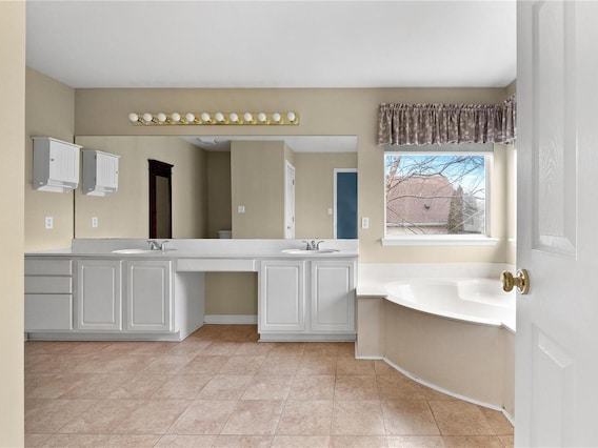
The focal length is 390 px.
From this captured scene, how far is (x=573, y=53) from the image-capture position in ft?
2.33

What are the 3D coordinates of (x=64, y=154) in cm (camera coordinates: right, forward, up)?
(-213, 368, 64)

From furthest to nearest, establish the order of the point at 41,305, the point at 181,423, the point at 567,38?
the point at 41,305 → the point at 181,423 → the point at 567,38

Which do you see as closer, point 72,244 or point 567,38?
point 567,38

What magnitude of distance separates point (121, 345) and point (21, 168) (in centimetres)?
301

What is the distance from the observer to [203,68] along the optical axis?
3.40 m

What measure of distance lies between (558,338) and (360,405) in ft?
5.79

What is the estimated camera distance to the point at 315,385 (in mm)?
2607

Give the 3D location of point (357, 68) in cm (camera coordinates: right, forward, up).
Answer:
(50, 332, 131)

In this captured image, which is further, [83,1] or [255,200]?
[255,200]

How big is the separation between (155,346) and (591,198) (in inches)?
139

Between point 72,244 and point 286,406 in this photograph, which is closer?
point 286,406

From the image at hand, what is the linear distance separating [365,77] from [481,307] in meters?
2.21

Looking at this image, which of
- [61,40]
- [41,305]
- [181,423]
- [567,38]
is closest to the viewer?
[567,38]

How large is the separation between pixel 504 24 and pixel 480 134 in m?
1.26

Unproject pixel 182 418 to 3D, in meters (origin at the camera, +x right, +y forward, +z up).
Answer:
(-0.65, 2.22, -1.08)

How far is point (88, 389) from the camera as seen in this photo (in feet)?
8.64

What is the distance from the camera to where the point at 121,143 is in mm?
4002

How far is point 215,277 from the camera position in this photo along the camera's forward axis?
161 inches

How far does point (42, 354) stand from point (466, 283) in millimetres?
3671

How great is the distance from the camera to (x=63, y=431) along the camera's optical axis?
212cm

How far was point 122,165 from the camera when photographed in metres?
4.02

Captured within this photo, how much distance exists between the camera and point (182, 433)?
206 cm
